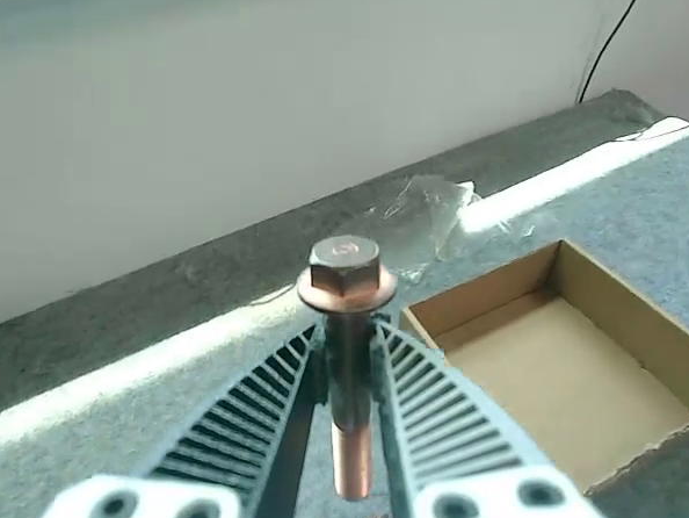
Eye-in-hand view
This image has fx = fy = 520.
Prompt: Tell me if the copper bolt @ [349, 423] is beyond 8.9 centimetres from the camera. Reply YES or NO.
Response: YES

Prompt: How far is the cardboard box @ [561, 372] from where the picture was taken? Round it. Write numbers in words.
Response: thirty-eight centimetres

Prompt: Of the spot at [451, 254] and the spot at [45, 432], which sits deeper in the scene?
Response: the spot at [451, 254]

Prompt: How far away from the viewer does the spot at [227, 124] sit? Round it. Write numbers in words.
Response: forty-six centimetres

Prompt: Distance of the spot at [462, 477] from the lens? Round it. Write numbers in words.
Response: eight centimetres

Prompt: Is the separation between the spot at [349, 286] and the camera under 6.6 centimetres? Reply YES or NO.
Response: NO

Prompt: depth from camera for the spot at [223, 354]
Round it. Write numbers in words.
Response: forty-one centimetres

